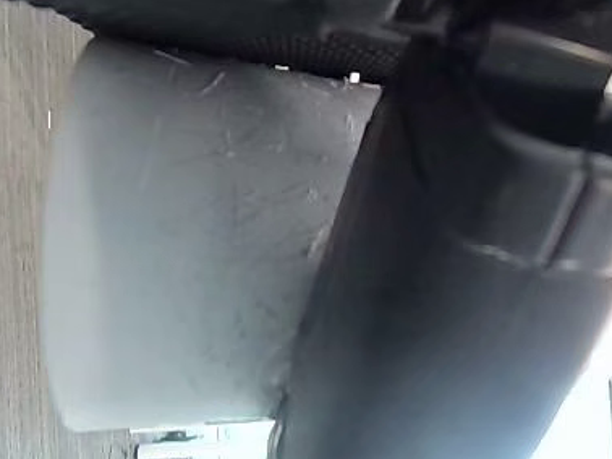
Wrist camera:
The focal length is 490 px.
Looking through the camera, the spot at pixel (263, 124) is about 101 millimeters away.
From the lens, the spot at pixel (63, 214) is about 107 millimeters away.
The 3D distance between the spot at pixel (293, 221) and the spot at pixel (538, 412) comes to 54 millimeters.
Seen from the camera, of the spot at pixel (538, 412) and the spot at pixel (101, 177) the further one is the spot at pixel (101, 177).
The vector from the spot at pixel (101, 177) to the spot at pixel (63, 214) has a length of 12 millimeters.
